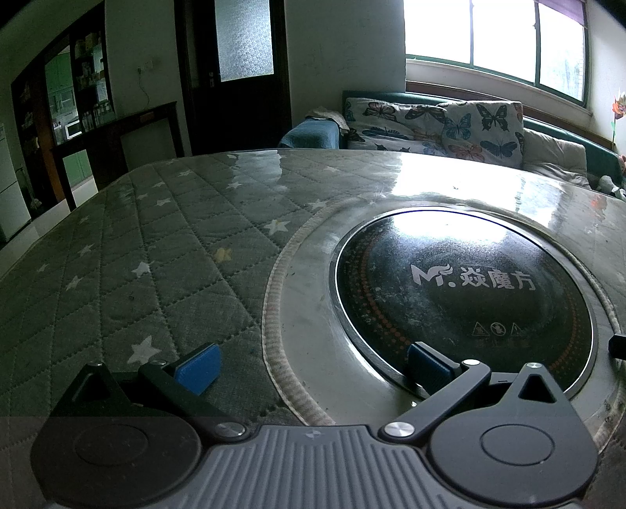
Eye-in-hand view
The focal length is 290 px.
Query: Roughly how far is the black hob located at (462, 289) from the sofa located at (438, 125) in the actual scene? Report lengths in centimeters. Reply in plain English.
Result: roughly 164.8 centimeters
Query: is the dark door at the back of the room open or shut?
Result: it's shut
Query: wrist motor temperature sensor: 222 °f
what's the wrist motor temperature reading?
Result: 222 °f
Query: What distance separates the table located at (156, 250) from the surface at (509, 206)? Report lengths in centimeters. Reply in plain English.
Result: Roughly 41.0 centimeters.
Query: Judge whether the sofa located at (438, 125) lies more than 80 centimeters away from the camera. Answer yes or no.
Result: yes
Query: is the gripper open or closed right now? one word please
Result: open
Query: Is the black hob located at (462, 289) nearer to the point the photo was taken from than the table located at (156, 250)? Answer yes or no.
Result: yes
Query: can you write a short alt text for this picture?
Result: a gripper reaches over a table with a quilted, star-patterned cover and a round black hob, with a sofa and window behind.
